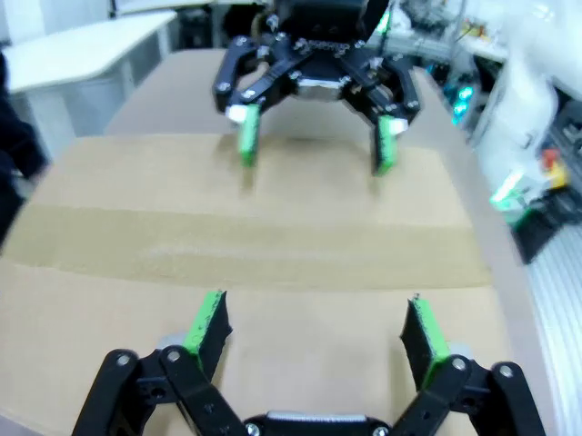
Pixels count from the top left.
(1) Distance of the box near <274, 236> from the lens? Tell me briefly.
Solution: Somewhere near 203 millimetres.
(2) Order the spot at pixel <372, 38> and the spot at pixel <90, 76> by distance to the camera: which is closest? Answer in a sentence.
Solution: The spot at pixel <90, 76> sits closer.
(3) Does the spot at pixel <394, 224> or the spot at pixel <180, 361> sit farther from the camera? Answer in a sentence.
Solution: The spot at pixel <394, 224>, it's more distant.
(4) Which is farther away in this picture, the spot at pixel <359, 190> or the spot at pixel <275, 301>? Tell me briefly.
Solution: Looks like the spot at pixel <359, 190>.
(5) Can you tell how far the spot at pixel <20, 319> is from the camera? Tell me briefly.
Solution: 147 millimetres.
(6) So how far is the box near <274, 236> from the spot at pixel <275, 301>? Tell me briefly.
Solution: Best guess: 44 millimetres.
